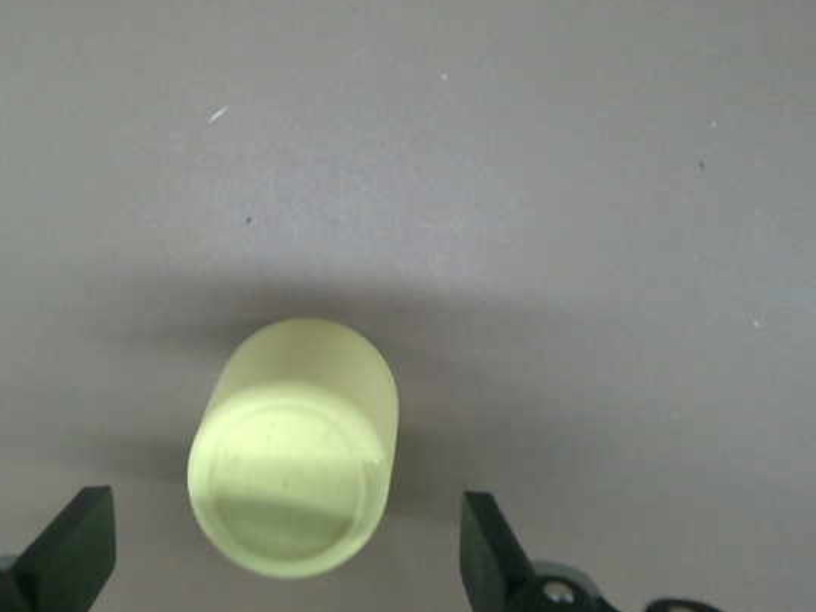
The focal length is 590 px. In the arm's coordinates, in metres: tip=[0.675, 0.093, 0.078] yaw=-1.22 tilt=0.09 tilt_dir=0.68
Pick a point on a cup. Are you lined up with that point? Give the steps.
Cup: pixel (293, 446)
Spot straight below the gripper: (292, 505)
Offset right in the image ≈ 0.000 m
Offset up in the image ≈ 0.018 m
Image right, in the arm's axes = (cos(yaw), sin(yaw)) = (cos(-1.22), sin(-1.22)) = (0.344, -0.939)
Image up, in the arm's axes = (-sin(yaw), cos(yaw)) = (0.939, 0.344)
Move = offset right × image right + offset up × image up = 0.000 × (0.344, -0.939) + 0.018 × (0.939, 0.344) = (0.017, 0.006) m
Goal = tip + move = (0.675, 0.093) + (0.017, 0.006) = (0.692, 0.099) m
Distance to move = √(0.017² + 0.006²) = 0.018 m
Lined up (within 0.02 m)? 0.018 < 0.02, so yes
